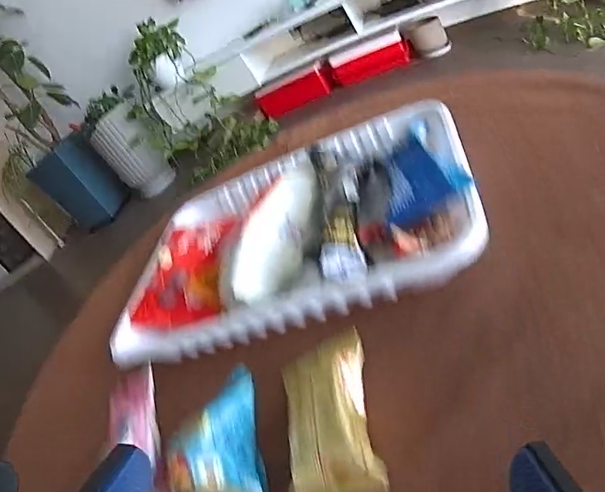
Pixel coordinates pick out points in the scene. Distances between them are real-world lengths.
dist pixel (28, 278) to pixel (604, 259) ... 328.3 centimetres.
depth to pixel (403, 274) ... 23.5 centimetres.
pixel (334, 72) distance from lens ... 200.0 centimetres.
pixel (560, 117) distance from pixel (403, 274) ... 19.4 centimetres.
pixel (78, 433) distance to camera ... 32.7 centimetres.
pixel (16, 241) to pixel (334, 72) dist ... 230.7 centimetres.
